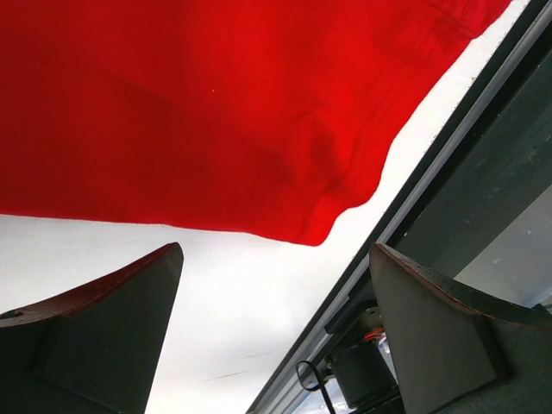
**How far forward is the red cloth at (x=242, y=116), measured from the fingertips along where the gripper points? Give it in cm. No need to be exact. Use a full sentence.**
Counting only the direction the gripper points, the red cloth at (x=242, y=116) is ahead of the jaw tips by 4 centimetres.

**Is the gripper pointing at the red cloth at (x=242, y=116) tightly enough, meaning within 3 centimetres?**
No.

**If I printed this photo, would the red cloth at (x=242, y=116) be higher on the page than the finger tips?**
Yes.

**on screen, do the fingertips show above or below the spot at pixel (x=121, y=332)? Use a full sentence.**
The fingertips appear above the spot at pixel (x=121, y=332) in the camera image.

